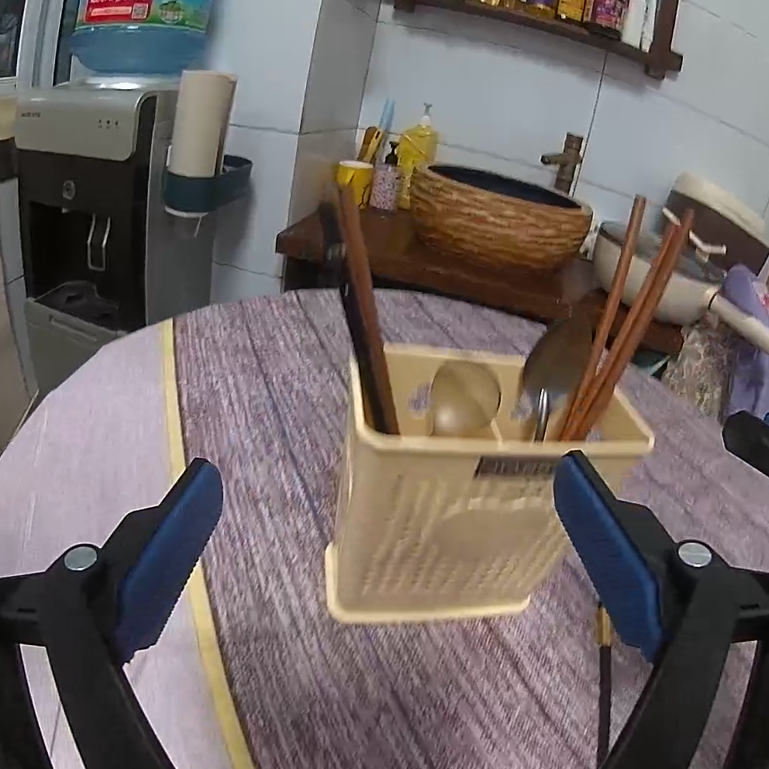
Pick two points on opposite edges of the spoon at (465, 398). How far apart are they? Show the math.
Real size ≈ 3.7 cm
Endpoints: (430, 398), (501, 398)
Apparent size = 501 - 430 = 71 px
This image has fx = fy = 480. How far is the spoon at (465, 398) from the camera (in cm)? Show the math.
Distance from the camera = focal length × real size / apparent size = 480 × 3.7 / 71 = 25.0 cm
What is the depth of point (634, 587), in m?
0.069
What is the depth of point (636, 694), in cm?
20.5
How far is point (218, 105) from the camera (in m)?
0.631
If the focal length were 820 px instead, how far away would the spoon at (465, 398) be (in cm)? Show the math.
Distance from the camera = focal length × real size / apparent size = 820 × 3.7 / 71 = 42.7 cm
